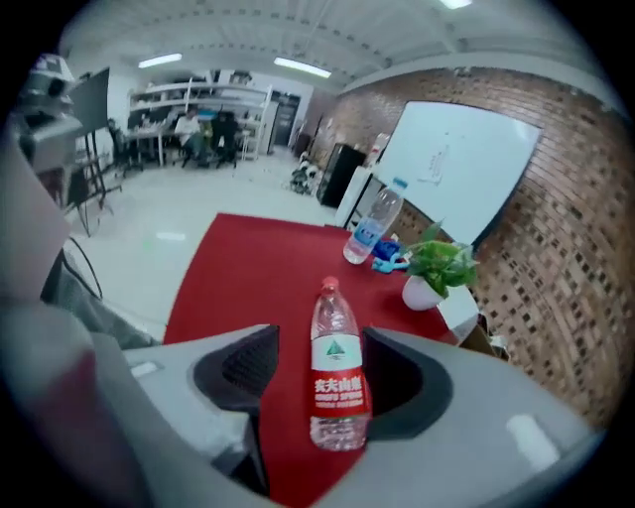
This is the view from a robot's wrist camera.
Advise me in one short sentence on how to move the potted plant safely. Hold it by the white pot and keep it upright so the leaves aren't damaged.
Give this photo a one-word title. Workspace
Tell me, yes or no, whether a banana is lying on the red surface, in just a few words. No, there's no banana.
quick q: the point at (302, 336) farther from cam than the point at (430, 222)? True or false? False
